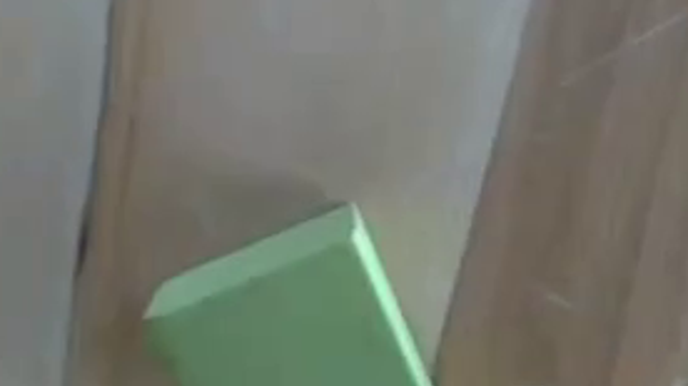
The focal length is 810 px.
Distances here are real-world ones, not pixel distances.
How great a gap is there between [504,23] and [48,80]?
61 millimetres

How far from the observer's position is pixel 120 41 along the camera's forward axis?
0.356 feet

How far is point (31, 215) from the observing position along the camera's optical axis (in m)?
0.113

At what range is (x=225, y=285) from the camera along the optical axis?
0.099 m

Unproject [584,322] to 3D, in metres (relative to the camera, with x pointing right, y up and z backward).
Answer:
(0.035, -0.019, -0.120)

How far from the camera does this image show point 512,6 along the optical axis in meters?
0.110

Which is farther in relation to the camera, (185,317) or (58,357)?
(58,357)

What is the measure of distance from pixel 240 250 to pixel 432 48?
0.038 metres

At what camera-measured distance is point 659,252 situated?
11.8cm

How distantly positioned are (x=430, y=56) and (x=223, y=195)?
3.4cm

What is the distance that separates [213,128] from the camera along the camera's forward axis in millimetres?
112

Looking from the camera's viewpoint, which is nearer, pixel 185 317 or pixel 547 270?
pixel 185 317

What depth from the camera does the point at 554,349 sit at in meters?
0.121

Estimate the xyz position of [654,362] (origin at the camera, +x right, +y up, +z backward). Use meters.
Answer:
(0.045, -0.025, -0.122)

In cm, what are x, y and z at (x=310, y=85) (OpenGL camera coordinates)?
(-0.5, 1.4, -11.1)

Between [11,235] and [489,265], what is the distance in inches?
2.73

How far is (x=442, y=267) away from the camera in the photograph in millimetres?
117

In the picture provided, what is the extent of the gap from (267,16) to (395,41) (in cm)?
1.7

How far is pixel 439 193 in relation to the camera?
0.377 feet
